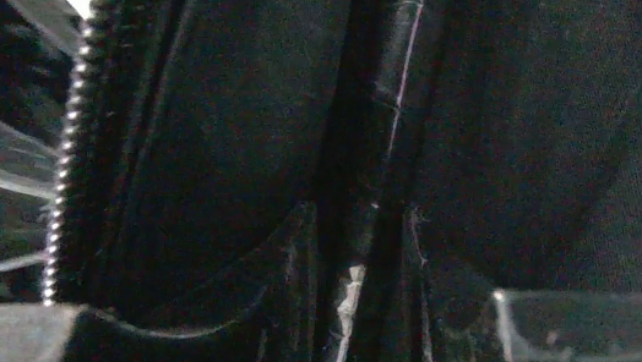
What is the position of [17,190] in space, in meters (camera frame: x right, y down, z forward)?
(-0.080, 0.002, 0.152)

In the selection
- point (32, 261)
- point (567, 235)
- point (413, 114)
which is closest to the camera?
point (413, 114)

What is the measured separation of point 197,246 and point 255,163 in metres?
0.020

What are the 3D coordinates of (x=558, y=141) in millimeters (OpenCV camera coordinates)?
(61, -10, 130)

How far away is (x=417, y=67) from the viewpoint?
11.4 cm

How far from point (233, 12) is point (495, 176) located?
77mm

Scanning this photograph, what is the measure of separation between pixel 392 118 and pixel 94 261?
0.209 feet

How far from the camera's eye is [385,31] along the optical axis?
4.49 inches

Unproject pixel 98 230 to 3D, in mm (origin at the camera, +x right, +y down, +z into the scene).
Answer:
(-36, 8, 92)

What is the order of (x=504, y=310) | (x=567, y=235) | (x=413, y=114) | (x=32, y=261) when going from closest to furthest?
(x=504, y=310) → (x=413, y=114) → (x=567, y=235) → (x=32, y=261)

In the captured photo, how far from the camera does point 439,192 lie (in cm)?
13.3

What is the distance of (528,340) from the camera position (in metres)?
0.036

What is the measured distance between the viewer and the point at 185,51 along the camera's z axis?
0.091 meters

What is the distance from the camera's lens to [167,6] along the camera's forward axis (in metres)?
0.082

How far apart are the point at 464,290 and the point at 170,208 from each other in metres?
0.055

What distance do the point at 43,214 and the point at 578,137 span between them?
151mm

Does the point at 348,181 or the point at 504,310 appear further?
the point at 348,181

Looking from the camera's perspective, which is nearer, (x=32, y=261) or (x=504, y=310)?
(x=504, y=310)

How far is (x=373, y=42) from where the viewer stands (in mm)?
116

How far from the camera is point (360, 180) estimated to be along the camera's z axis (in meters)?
0.122

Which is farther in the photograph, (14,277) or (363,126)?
(14,277)

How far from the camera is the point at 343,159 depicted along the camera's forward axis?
0.124 m
